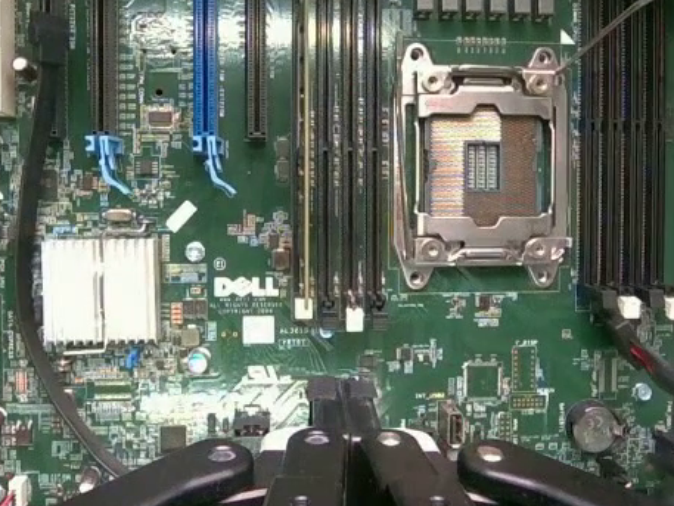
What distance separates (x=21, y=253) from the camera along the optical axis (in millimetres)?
226

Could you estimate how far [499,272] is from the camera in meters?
0.26

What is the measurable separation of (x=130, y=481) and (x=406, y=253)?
0.563 feet

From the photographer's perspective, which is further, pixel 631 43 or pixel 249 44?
pixel 631 43

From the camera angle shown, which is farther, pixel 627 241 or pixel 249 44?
pixel 627 241

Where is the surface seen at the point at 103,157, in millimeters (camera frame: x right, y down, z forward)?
(-90, -37, 218)

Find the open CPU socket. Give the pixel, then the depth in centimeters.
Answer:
(484, 160), 25.1 centimeters

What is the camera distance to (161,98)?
0.23 meters

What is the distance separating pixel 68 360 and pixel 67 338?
1.1 cm

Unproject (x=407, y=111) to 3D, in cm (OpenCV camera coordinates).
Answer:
(3.0, -6.0, 24.5)

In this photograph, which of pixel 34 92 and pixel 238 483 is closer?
pixel 238 483

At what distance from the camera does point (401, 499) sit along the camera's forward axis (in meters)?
0.09

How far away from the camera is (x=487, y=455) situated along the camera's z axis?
0.10 metres

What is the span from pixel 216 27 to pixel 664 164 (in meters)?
0.20

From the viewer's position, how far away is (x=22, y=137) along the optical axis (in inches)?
9.00

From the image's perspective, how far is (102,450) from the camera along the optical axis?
237mm

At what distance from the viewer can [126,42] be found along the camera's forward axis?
0.23 m

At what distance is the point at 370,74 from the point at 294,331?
113mm
